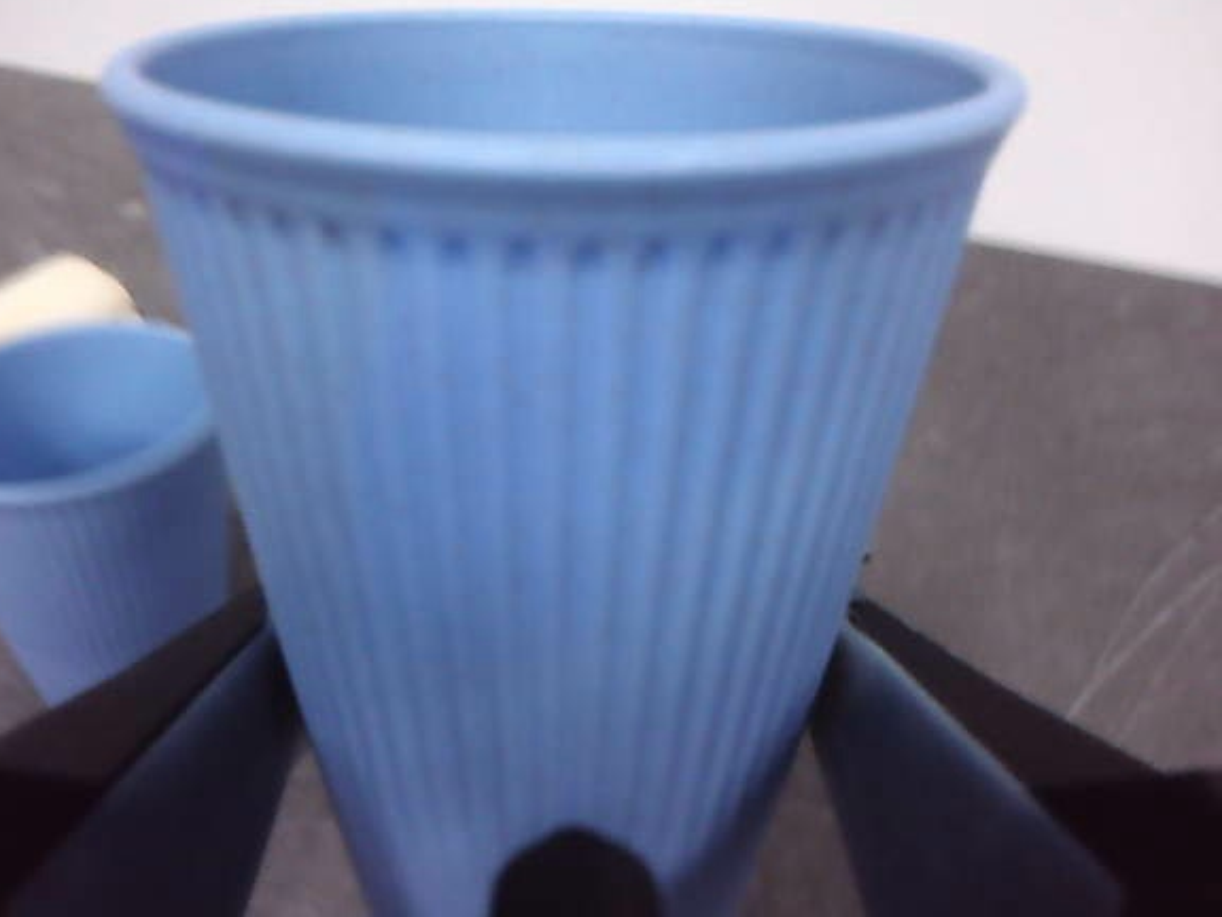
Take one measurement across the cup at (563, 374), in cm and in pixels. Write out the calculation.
Real size ≈ 8.8 cm
Endpoints: (563, 15), (563, 824)
Apparent size = 824 − 15 = 809 px
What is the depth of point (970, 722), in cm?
9.0
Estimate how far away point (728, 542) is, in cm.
7.1
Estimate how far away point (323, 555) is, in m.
0.075
